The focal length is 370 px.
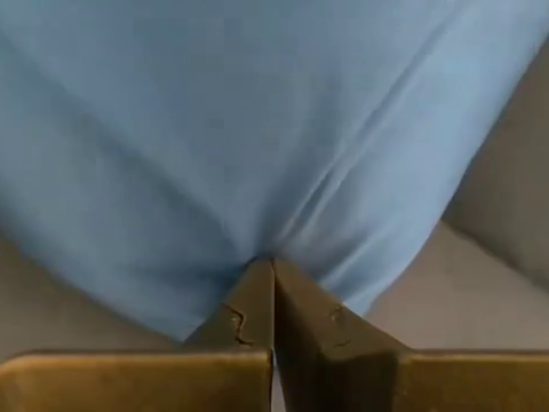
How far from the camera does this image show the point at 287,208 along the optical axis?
0.406 ft

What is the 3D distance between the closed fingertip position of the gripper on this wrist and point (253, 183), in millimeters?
30

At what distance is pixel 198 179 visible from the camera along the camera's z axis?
0.119 meters

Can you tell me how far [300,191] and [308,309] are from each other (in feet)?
0.181

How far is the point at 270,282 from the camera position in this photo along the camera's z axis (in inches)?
3.44

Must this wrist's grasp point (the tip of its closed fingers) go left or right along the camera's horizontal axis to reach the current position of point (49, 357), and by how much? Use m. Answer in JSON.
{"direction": "left", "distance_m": 0.021}

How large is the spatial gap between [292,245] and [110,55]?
0.083 meters

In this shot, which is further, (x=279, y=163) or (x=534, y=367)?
(x=279, y=163)

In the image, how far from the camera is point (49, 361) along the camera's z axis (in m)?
0.032

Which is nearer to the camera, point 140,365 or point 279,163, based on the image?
point 140,365

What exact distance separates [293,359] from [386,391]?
1.50 inches

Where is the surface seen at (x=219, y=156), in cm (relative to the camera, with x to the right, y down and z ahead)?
(-1.8, -1.6, 11.8)

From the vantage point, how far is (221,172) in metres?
0.119

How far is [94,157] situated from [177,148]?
0.097 ft

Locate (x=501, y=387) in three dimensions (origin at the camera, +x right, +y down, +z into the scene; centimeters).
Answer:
(2.2, 1.8, 3.9)

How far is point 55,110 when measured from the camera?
0.375ft

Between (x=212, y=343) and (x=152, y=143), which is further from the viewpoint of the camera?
(x=152, y=143)

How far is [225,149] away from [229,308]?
0.060 metres

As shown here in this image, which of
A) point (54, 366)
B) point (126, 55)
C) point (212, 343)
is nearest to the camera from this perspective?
point (54, 366)

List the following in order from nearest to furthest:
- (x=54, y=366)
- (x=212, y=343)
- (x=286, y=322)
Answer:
(x=54, y=366) < (x=212, y=343) < (x=286, y=322)

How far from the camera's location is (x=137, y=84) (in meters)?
0.111

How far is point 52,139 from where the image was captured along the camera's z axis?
0.386ft

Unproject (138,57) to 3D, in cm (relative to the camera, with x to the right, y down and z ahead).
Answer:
(-4.1, -4.5, 10.8)

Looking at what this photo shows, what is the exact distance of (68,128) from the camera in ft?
0.381

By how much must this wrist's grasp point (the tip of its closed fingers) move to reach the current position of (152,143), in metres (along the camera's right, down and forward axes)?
(-0.039, -0.039, 0.007)

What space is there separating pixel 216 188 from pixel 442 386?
0.093 metres
